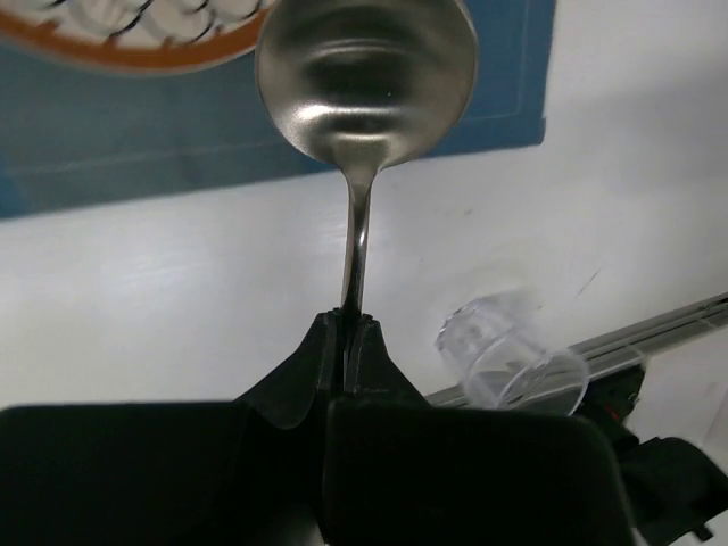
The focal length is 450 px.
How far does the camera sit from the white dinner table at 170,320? The white dinner table at 170,320 has a depth from the camera of 27.5 centimetres.
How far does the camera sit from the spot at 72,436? The spot at 72,436 has a depth from the camera of 3.3 centimetres.
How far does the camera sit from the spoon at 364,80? The spoon at 364,80 has a depth from the camera of 12.3 centimetres.
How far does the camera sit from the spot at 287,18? The spot at 287,18 has a depth from the camera of 11.9 centimetres.
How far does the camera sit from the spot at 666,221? The spot at 666,221 has a depth from the camera of 41.2 centimetres.
